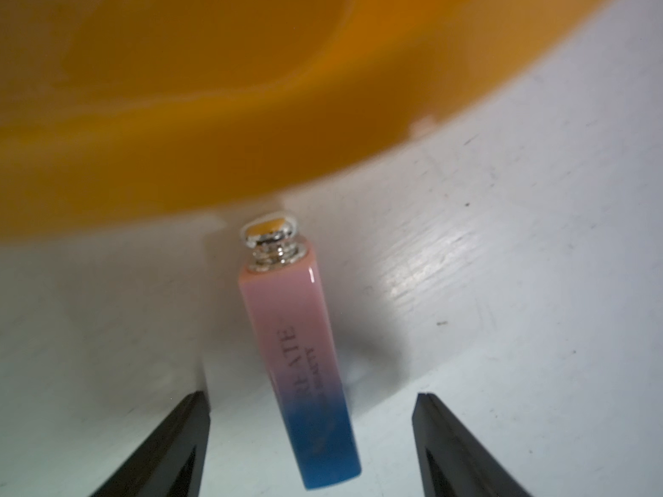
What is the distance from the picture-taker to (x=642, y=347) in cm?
11.5

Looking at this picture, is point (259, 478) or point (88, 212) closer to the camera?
point (88, 212)

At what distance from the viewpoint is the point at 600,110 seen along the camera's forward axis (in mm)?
86

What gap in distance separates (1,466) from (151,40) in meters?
0.141

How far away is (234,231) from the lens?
84mm

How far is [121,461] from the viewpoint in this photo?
0.330 feet

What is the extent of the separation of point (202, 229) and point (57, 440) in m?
0.089

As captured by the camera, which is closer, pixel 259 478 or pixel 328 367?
pixel 328 367

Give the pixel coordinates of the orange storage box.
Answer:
(227,128)

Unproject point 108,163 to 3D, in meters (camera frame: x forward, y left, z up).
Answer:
(0.073, 0.058, 0.021)

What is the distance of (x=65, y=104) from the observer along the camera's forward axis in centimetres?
6.8

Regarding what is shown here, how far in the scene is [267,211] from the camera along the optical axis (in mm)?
84

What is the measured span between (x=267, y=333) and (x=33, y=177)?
7.2cm

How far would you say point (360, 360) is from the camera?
10.2 centimetres

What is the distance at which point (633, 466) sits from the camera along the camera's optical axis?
0.135m

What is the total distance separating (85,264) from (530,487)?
192 millimetres

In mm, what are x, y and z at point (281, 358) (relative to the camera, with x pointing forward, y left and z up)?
(77, 14, -28)

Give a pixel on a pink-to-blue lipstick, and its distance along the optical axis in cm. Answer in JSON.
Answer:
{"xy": [298, 361], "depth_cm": 7.7}
